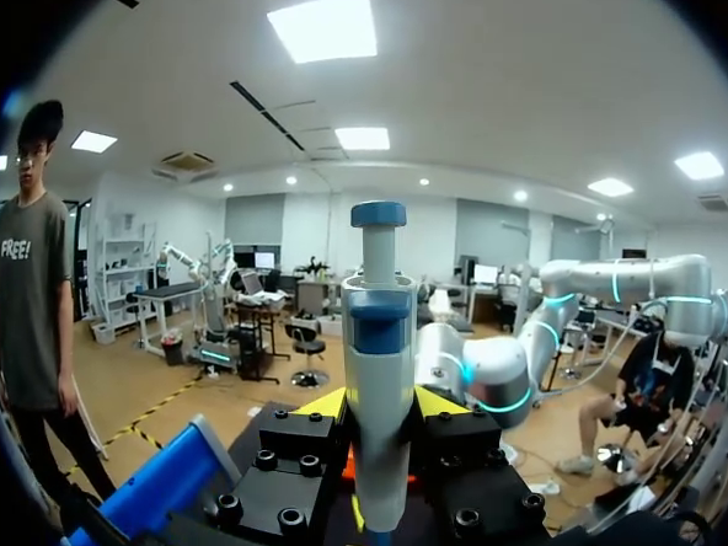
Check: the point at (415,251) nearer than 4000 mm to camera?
No.

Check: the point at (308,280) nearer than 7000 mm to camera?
Yes.

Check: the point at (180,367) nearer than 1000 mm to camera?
No.

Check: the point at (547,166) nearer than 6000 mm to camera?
Yes.

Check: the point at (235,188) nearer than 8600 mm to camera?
Yes.

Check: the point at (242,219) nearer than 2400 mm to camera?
No.

